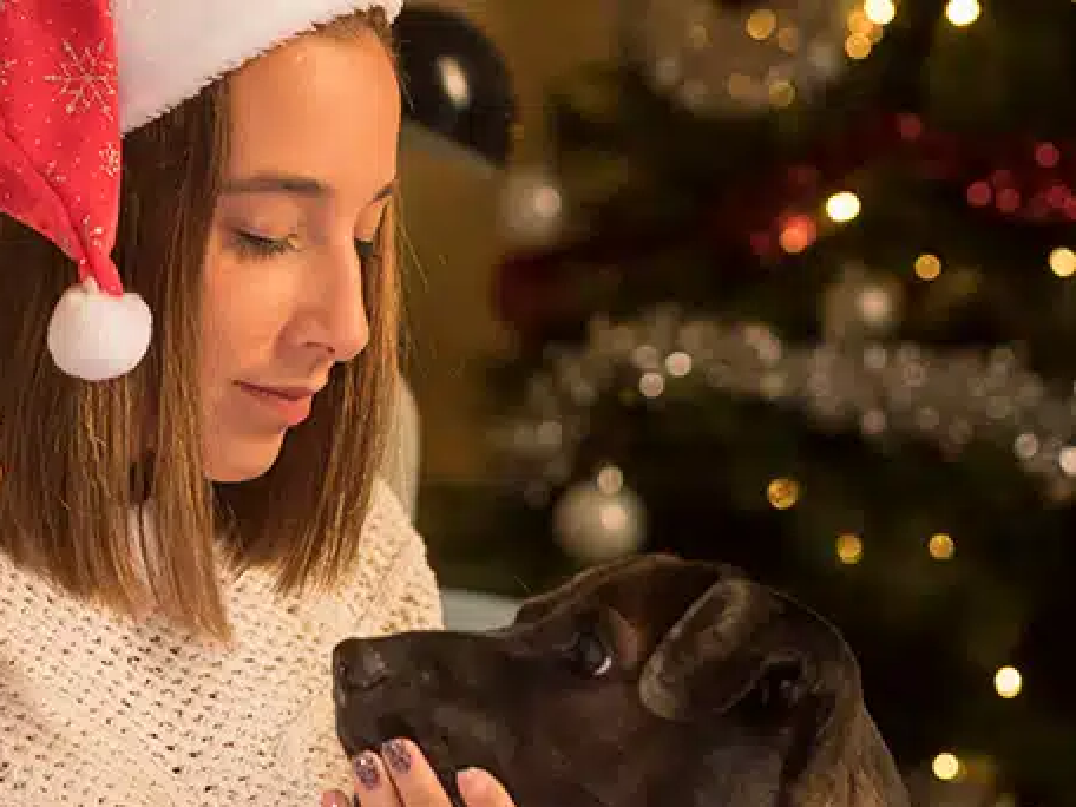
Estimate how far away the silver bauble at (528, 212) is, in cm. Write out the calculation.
Endpoints: (531, 166), (531, 246)
Actual size ≈ 12.8 cm
Apparent size = 246 − 166 = 80 px
Focal length ≈ 2060 px
Depth = focal length × actual size / apparent size = 2060 × 12.8 / 80 = 329.6 cm
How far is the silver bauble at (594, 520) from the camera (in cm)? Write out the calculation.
Endpoints: (558, 546), (638, 496)
Actual size ≈ 14.0 cm
Apparent size = √((638 − 558)² + (546 − 496)²) = 94 px
Depth = focal length × actual size / apparent size = 2060 × 14.0 / 94 = 306.8 cm
